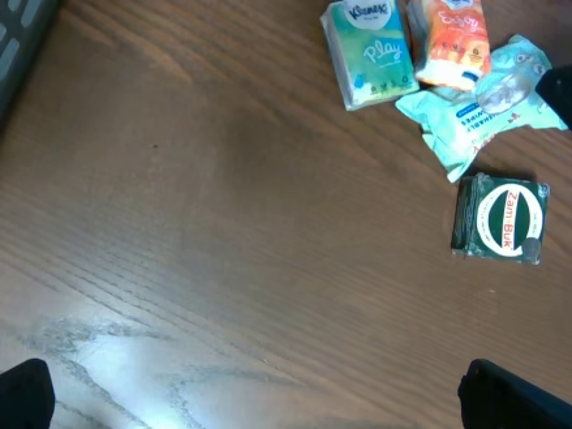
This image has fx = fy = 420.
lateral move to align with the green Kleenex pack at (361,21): 3.0 inches right
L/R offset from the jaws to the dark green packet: 7.5 inches right
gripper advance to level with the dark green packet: 9.0 inches
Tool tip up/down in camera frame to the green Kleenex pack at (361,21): up
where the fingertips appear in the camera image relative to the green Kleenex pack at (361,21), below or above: below
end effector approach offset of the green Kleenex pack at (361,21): 10.4 inches
